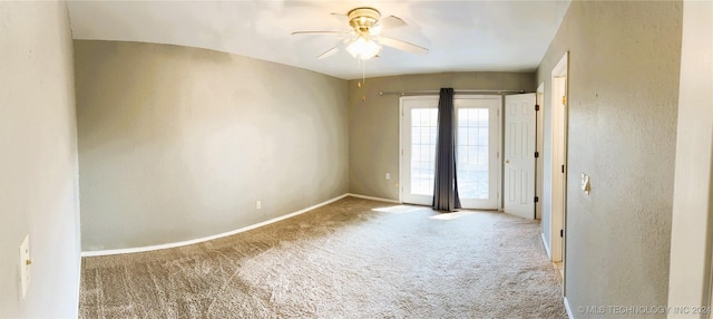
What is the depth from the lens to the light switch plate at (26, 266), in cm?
91.5
